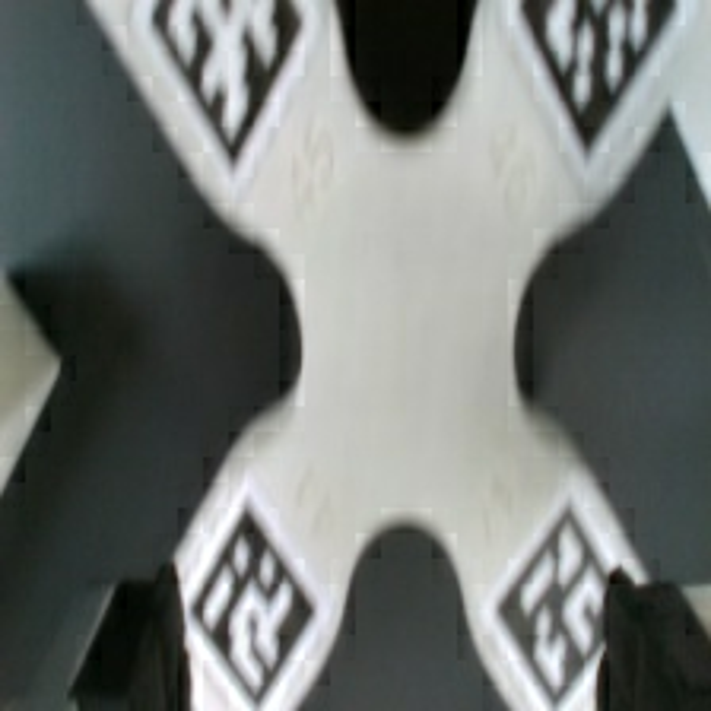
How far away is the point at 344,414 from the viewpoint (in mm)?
98

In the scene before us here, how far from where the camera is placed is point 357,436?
3.88 inches

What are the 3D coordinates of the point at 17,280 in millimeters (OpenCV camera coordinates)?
(-93, -10, 136)

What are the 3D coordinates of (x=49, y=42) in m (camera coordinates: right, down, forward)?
(-0.078, -0.043, 0.126)

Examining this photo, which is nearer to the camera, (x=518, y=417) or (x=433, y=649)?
(x=518, y=417)

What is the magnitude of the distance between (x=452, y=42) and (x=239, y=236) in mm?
61

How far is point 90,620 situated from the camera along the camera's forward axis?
0.074 m

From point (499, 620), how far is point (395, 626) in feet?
0.172

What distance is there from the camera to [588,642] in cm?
10.4

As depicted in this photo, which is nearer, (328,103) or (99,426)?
(328,103)

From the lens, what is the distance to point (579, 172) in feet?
0.290

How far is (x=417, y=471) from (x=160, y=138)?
0.082 meters

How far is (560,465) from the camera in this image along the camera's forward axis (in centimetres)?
9.8

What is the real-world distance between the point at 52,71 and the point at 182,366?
0.052 m

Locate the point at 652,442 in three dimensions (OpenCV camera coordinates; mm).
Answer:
(80, 14, 138)

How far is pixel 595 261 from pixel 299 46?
0.085 metres

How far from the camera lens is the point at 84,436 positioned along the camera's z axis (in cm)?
14.3

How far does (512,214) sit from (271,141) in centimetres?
4.4

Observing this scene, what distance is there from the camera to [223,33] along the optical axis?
87mm

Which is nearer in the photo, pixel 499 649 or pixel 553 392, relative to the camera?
pixel 499 649

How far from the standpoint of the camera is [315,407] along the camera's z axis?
9.8cm
